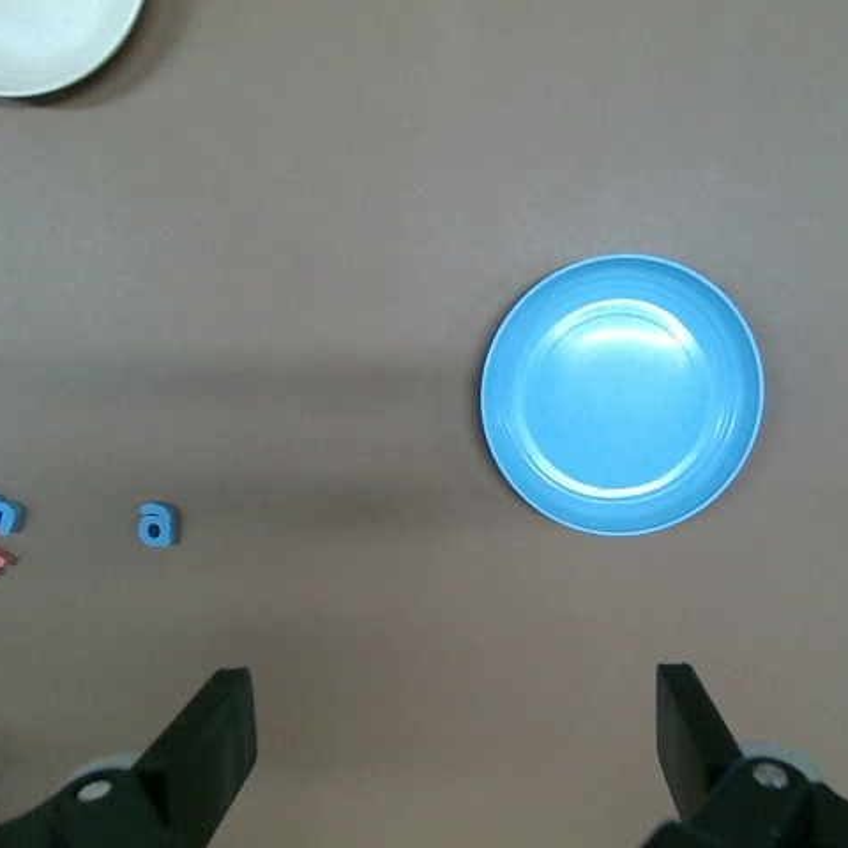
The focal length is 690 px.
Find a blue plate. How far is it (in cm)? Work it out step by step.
Position in the image: (626, 378)
Opposite edges: (481, 394), (762, 394)
Apparent size = 762 − 481 = 281 px
Actual size ≈ 19.6 cm
Distance = focal length × actual size / apparent size = 690 × 19.6 / 281 = 48.1 cm
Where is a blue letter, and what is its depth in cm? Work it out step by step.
Position in the image: (158, 525)
Opposite edges: (158, 502), (158, 546)
Apparent size = 546 − 502 = 44 px
Actual size ≈ 3.3 cm
Distance = focal length × actual size / apparent size = 690 × 3.3 / 44 = 51.8 cm
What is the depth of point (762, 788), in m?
0.10
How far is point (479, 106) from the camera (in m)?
0.47
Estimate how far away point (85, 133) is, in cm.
46.7
